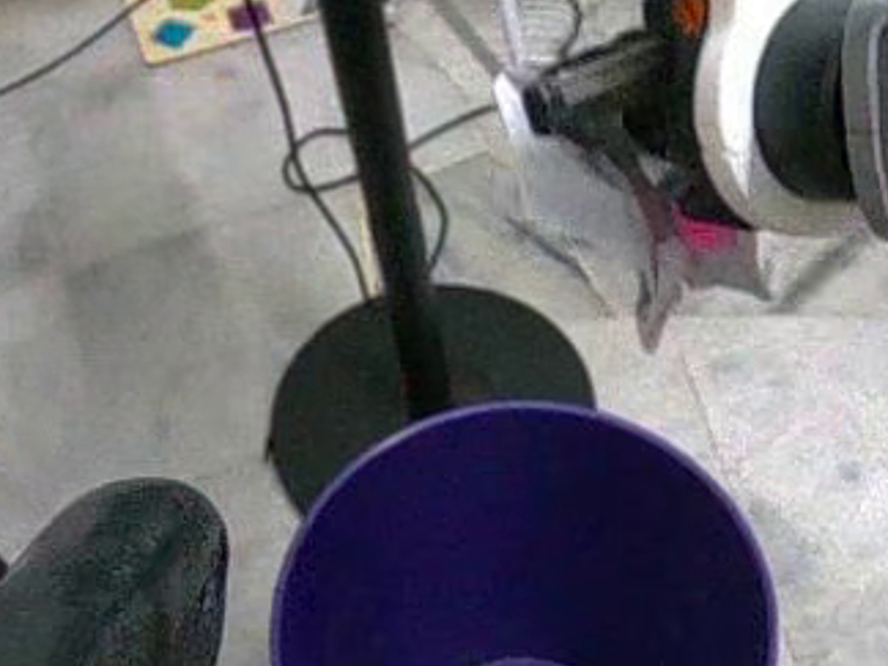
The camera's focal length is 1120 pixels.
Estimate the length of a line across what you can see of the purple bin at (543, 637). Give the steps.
Actual span ≈ 26.7 cm
Opposite edges: (272, 637), (777, 637)
Apparent span = 777 − 272 = 505 px
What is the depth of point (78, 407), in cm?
99.2
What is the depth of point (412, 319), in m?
0.85
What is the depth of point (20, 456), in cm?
96.7
